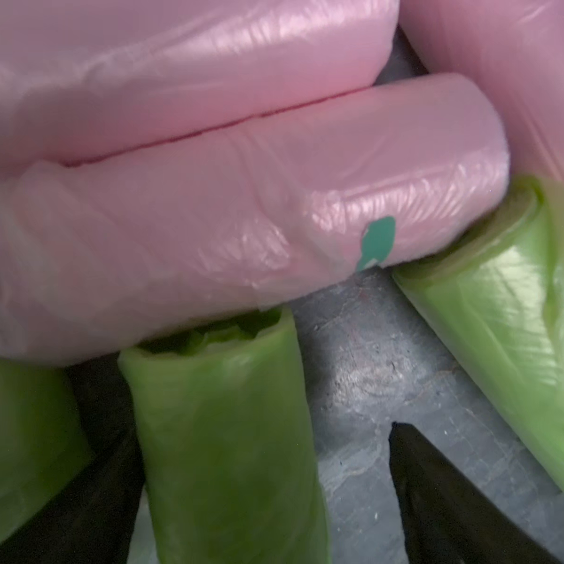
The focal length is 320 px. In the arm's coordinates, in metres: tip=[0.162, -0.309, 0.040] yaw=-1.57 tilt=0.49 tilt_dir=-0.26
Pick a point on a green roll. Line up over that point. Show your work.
Green roll: at (223, 440)
Where the gripper would land: (267, 448)
Gap right in the image ≈ -0.013 m
Gap up in the image ≈ 0.012 m
Image right, in the arm's axes = (cos(yaw), sin(yaw)) = (cos(-1.57), sin(-1.57)) = (0.001, -1.000)
Image up, in the arm's axes = (-sin(yaw), cos(yaw)) = (1.000, 0.001)
Move = gap right · image right + gap up · image up = -0.013 · (0.001, -1.000) + 0.012 · (1.000, 0.001) = (0.012, 0.013) m
New position = tip + move = (0.162, -0.309) + (0.012, 0.013) = (0.174, -0.296) m
Length of the move = √(0.012² + 0.013²) = 0.018 m
Lined up before moving (within 0.02 m)? 0.018 < 0.02, so yes
